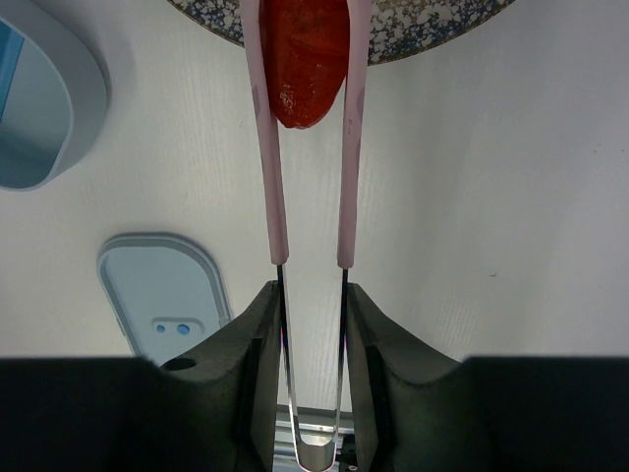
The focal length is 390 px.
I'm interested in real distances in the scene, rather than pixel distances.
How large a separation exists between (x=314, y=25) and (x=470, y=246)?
0.210m

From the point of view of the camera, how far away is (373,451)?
0.071 meters

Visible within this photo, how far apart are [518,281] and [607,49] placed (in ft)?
0.521

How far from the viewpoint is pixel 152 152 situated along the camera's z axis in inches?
10.18

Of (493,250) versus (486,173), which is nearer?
(486,173)

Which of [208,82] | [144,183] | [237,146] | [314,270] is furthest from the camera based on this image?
[314,270]

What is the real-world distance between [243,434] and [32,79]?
27.2cm

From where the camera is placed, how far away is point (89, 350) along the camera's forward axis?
375mm

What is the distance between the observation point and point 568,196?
0.822 feet

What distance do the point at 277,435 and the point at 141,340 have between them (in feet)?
0.606

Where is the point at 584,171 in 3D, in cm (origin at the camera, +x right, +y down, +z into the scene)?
(16.8, -4.3, 24.1)

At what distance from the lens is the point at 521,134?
0.762 feet

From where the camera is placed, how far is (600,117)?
0.732 feet

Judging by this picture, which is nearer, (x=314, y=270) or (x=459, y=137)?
(x=459, y=137)

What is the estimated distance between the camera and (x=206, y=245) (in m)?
0.296

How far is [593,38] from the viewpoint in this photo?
7.98 inches

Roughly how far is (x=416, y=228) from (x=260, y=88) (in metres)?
0.181

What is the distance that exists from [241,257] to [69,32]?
0.174 meters

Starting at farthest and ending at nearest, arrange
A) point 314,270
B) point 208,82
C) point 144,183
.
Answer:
point 314,270 > point 144,183 > point 208,82

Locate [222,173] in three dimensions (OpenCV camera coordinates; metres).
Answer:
(-0.065, -0.045, 0.263)

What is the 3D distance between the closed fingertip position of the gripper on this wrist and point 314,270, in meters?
0.151

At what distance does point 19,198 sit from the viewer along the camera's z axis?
0.941 ft

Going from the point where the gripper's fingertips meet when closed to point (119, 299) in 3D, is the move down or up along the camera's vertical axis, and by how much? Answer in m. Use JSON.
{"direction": "down", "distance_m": 0.031}

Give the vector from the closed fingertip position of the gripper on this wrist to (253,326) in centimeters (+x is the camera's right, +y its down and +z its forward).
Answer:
(-1.5, 0.3, -5.1)

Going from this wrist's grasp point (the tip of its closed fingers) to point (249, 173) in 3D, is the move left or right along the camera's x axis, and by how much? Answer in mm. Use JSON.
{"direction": "left", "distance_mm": 45}

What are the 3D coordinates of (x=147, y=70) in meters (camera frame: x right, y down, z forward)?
(-0.103, -0.102, 0.230)
